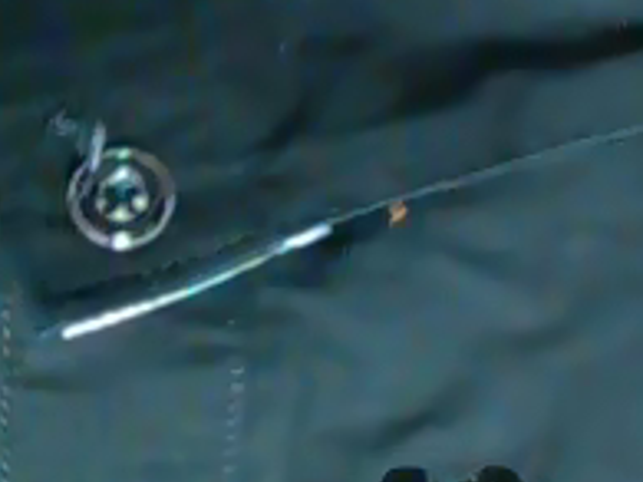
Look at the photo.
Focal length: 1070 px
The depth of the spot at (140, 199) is 7 inches.
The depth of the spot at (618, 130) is 8 inches.
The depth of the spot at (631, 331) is 8 inches.
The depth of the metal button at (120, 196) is 7 inches.
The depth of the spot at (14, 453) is 7 inches.
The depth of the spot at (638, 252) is 8 inches.
